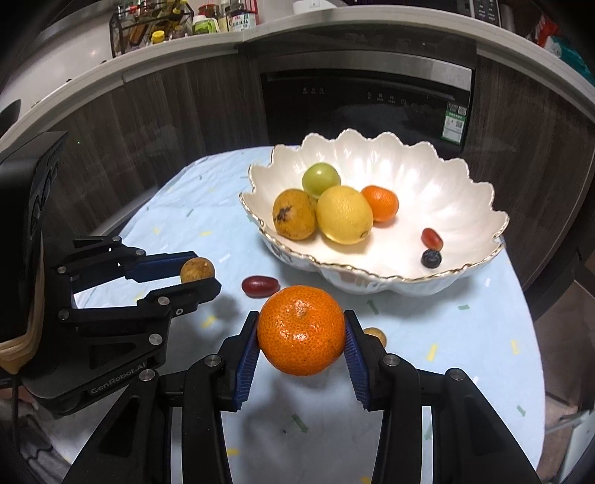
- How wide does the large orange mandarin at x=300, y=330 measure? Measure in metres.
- 0.041 metres.
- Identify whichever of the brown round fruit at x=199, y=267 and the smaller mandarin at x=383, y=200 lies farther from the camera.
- The smaller mandarin.
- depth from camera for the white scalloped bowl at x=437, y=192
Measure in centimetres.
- 26.3 centimetres.
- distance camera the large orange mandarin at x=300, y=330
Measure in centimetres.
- 9.4 centimetres.
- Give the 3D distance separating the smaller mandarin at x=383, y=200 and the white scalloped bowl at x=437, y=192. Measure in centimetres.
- 10.6 centimetres.
